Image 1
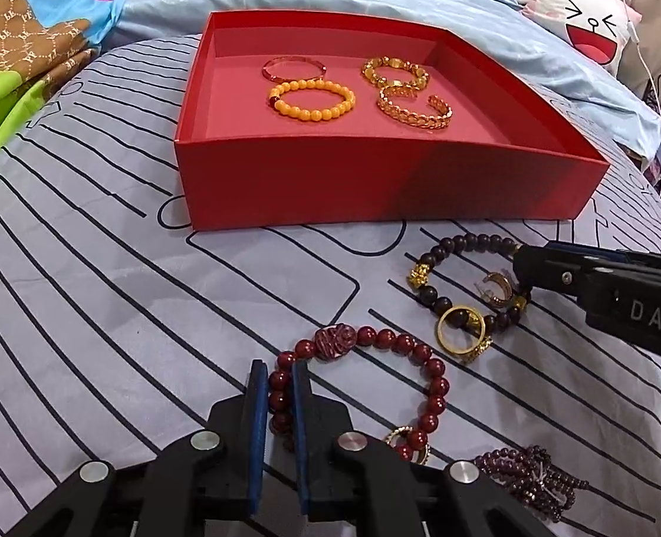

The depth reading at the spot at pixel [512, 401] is 13 centimetres.
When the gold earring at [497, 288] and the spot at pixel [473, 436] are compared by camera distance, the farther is the gold earring at [497, 288].
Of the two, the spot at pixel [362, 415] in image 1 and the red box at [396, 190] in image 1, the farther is the red box at [396, 190] in image 1.
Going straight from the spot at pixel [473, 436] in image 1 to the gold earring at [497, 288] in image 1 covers 7 centimetres.
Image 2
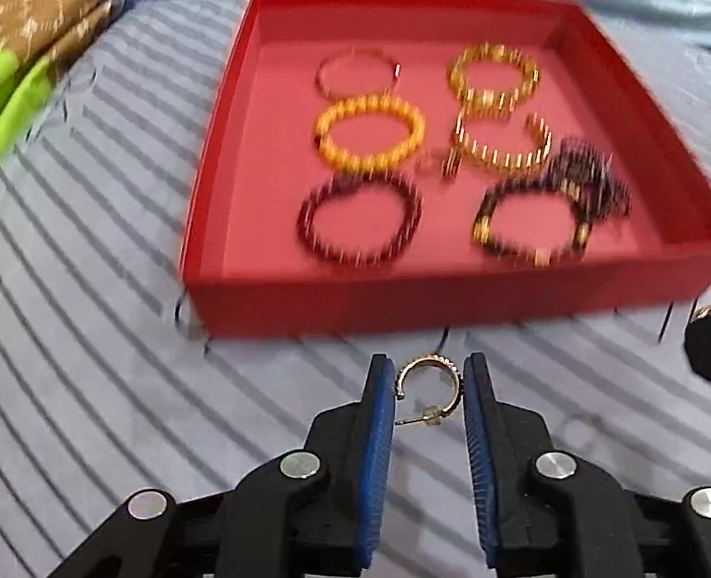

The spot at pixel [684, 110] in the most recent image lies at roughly 31 centimetres from the camera.
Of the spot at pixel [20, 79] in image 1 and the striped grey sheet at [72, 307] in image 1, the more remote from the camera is the spot at pixel [20, 79] in image 1.
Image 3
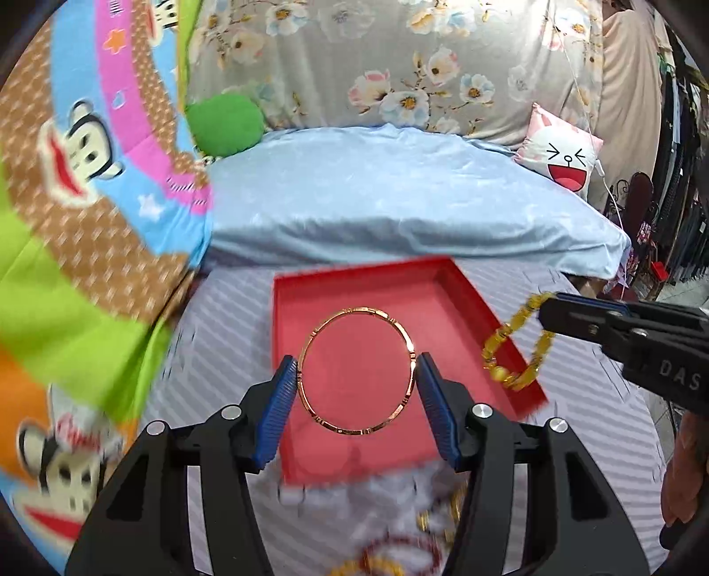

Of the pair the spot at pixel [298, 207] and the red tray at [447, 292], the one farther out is the spot at pixel [298, 207].
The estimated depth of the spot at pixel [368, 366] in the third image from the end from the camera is 13 centimetres.
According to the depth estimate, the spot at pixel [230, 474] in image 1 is 7 centimetres from the camera.
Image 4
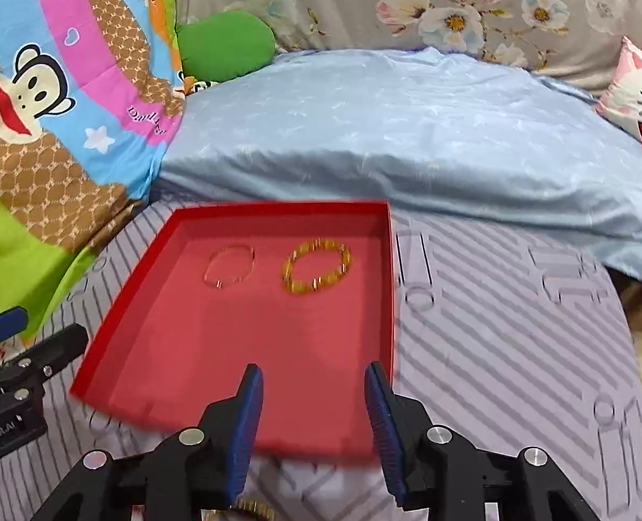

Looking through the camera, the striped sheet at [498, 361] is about 23 centimetres away.
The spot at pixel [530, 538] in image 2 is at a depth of 7 centimetres.
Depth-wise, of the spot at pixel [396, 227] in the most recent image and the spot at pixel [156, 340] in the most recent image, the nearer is the spot at pixel [156, 340] in the most recent image.
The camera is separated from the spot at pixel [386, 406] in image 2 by 10 centimetres.
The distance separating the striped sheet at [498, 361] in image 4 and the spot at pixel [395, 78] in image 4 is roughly 75 centimetres.
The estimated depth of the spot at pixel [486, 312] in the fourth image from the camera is 27 centimetres.
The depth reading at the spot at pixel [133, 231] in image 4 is 42 centimetres.
